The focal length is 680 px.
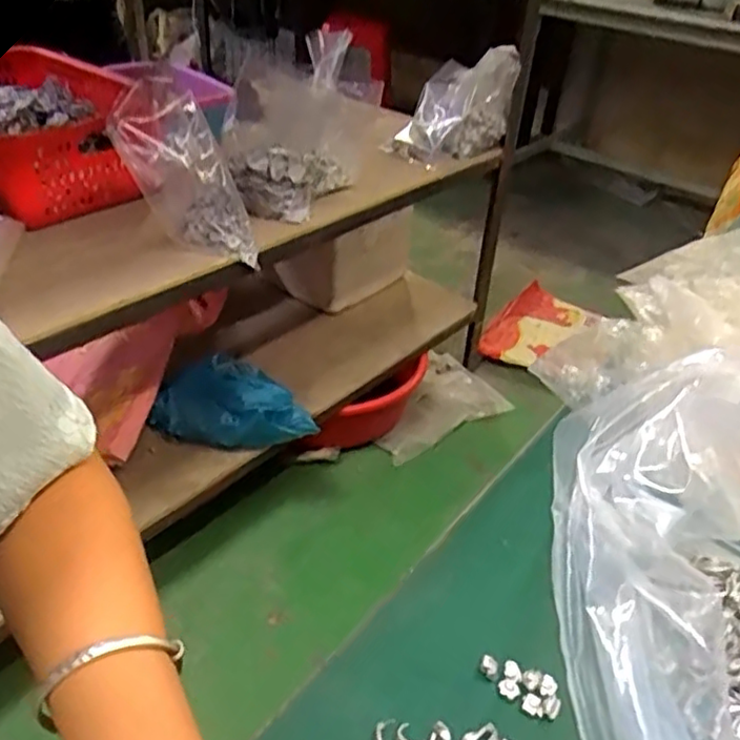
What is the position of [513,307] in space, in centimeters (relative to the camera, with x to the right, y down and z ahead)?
(42.7, -18.6, 202.4)

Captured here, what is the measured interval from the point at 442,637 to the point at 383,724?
58 millimetres

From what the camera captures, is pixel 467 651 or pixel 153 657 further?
pixel 467 651

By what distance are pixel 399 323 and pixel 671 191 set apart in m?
1.28

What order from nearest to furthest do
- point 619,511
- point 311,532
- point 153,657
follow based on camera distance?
point 619,511 → point 153,657 → point 311,532

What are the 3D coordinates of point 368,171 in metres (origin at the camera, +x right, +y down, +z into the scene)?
(-0.003, -0.384, 1.318)

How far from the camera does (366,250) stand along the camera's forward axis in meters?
1.50

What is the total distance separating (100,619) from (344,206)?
2.981 ft

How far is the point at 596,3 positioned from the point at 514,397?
0.98m

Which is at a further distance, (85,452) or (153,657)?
(85,452)

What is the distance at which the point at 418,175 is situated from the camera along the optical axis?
4.175 feet

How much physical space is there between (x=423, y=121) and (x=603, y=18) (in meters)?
0.65

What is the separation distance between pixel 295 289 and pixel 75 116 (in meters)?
0.63

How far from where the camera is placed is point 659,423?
0.25 metres

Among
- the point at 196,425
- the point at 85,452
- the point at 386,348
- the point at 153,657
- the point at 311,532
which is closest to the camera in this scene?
the point at 153,657

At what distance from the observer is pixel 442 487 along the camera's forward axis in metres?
1.37

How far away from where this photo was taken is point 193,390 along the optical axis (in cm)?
120.9

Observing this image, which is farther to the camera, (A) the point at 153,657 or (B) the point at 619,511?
(A) the point at 153,657

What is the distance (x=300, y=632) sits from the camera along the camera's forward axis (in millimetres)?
1137

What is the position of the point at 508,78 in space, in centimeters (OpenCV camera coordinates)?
(26.9, -56.8, 132.5)

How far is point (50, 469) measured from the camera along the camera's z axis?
0.32 metres

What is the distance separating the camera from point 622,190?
7.667ft

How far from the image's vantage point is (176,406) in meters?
1.19
